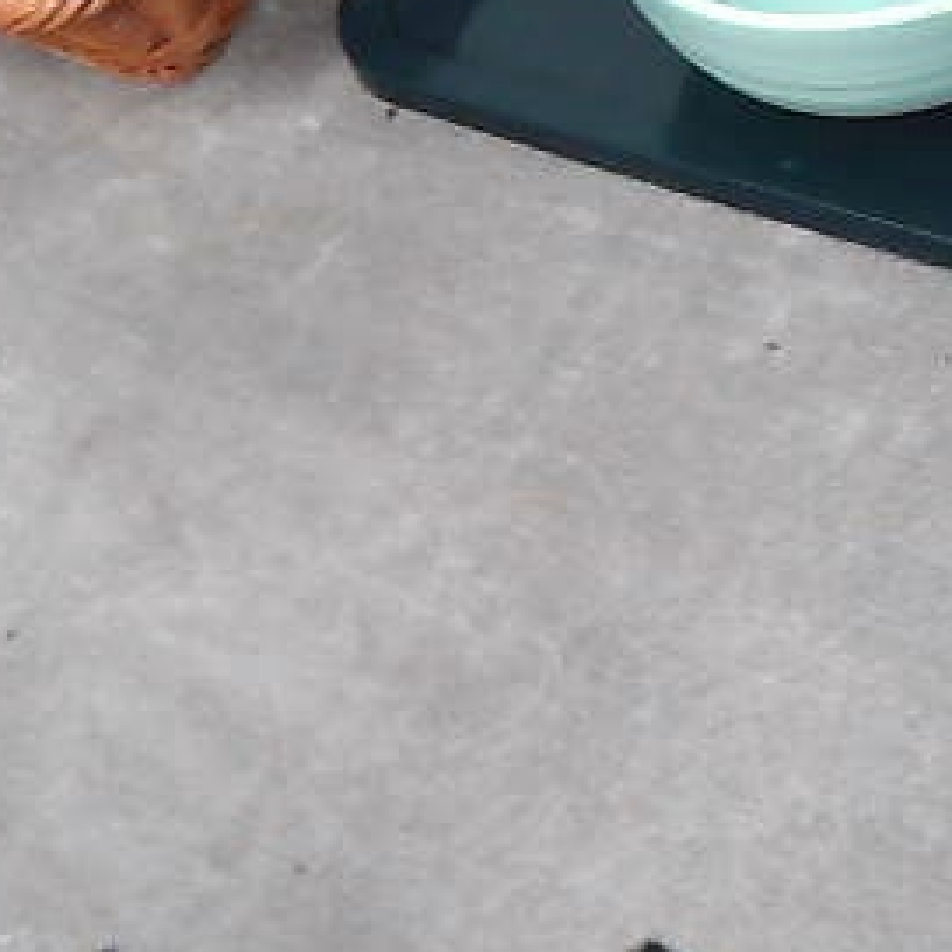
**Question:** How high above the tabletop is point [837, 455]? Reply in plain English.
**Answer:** Its height is 0.0 centimeters.

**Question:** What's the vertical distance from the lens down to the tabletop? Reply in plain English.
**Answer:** The camera is at 28.7 centimeters.

